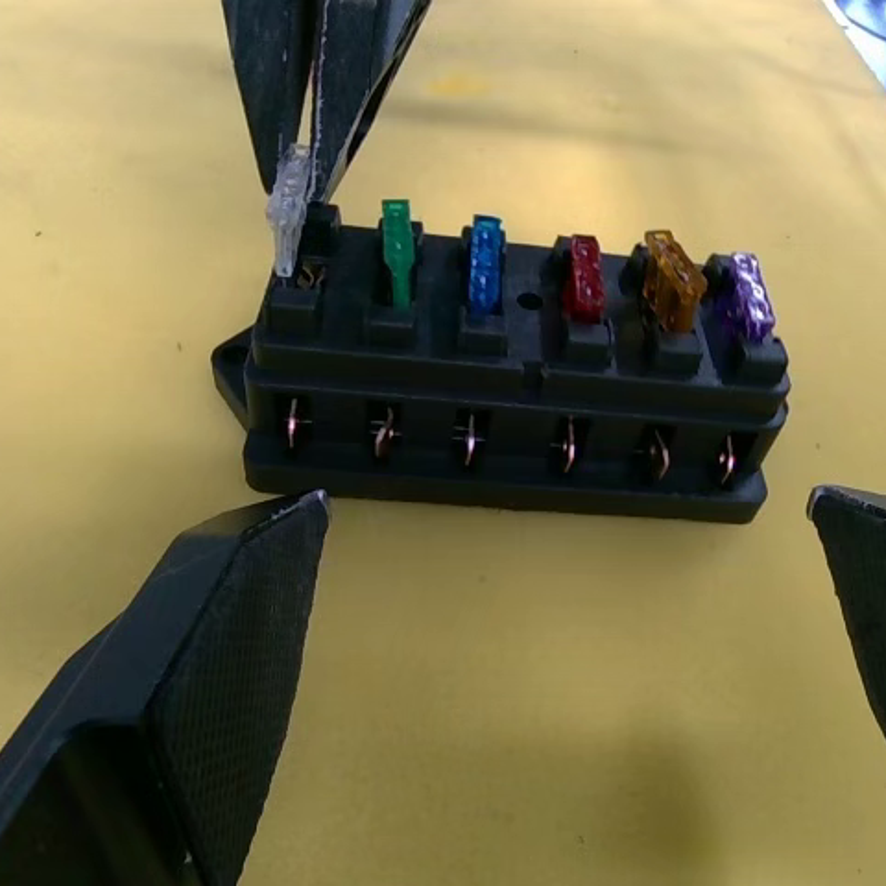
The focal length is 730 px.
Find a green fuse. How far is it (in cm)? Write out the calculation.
Position in the image: (395, 211)
Edges: (398, 200), (398, 307)
Span in pixels = 307 - 200 = 107 px
Actual span: about 1.8 cm
Distance from the camera = focal length * actual span / span in pixels = 730 * 1.8 / 107 = 12.3 cm
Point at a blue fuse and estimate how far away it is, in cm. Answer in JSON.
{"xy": [486, 229], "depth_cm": 12.7}
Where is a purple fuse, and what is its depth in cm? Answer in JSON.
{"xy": [752, 318], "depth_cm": 12.6}
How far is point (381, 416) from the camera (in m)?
0.126
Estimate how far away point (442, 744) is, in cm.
10.3
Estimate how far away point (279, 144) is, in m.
0.117
